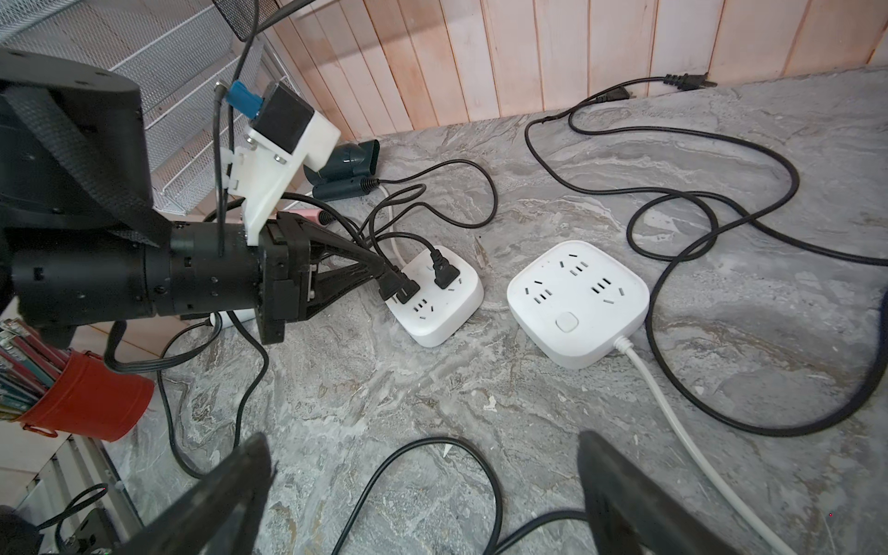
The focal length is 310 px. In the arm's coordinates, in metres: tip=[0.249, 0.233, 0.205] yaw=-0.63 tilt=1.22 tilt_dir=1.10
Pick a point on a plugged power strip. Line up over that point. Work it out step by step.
Plugged power strip: at (436, 311)
Going straight down, the gripper lands at: (534, 519)
Offset right in the image: about -0.061 m
Offset up in the image: about 0.168 m
Image right, in the arm's axes = (cos(yaw), sin(yaw)) = (cos(-0.63), sin(-0.63)) = (0.808, -0.589)
Image up, in the arm's axes = (-sin(yaw), cos(yaw)) = (0.589, 0.808)
Move = offset right * image right + offset up * image up = -0.061 * (0.808, -0.589) + 0.168 * (0.589, 0.808) = (0.050, 0.172) m
New position = tip + move = (0.249, 0.233) + (0.050, 0.172) = (0.299, 0.405) m
Distance to move = sqrt(0.050^2 + 0.172^2) = 0.179 m
Lined up to begin with (within 0.02 m)? 0.179 >= 0.02, so no
